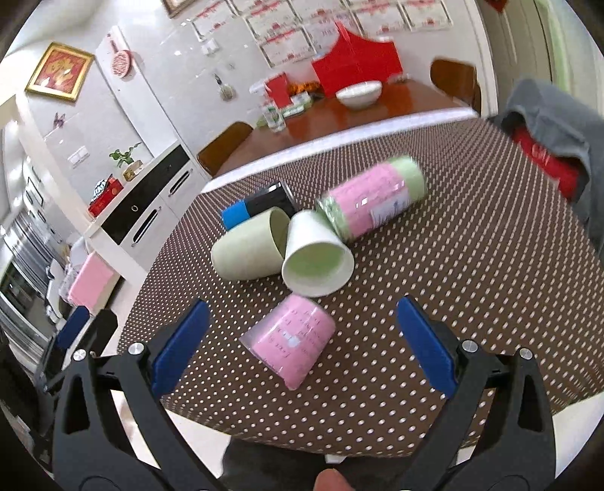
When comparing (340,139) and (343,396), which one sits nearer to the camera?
(343,396)

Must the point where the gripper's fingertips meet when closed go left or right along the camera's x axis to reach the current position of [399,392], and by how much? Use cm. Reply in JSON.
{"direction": "right", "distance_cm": 7.9}

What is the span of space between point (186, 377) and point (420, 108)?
768mm

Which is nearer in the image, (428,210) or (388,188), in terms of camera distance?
(388,188)

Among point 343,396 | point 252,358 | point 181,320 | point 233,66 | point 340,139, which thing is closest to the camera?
point 181,320

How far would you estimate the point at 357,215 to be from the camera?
251mm

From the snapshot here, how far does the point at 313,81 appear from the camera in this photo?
3.463ft

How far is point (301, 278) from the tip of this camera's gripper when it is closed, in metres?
0.122

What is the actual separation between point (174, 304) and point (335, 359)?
0.982ft

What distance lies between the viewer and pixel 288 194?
1.122 feet

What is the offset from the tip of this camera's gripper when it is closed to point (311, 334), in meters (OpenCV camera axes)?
(0.005, 0.046, 0.049)

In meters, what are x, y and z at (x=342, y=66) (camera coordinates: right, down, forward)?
(0.184, -0.778, 0.875)

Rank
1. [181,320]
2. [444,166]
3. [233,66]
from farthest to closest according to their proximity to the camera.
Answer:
1. [233,66]
2. [444,166]
3. [181,320]

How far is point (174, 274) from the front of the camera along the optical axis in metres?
0.418

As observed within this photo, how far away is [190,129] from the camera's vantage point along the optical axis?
140.2cm

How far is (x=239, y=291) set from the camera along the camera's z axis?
1.027 feet

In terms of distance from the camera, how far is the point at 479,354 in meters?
0.056

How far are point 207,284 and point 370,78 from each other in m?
1.089

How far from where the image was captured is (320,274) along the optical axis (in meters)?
0.262

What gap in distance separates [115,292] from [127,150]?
180.4 centimetres

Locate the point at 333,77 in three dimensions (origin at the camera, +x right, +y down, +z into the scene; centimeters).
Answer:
(14.3, -74.1, 92.8)

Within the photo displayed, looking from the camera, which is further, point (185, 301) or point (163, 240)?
point (163, 240)

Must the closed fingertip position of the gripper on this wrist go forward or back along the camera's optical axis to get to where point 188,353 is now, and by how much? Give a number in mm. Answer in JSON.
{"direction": "back", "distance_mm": 47}

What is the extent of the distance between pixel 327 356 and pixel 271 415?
0.084 m

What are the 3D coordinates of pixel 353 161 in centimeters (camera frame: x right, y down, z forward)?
(9.7, -13.9, 43.3)

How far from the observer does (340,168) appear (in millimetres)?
434

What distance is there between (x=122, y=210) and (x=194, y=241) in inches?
35.78
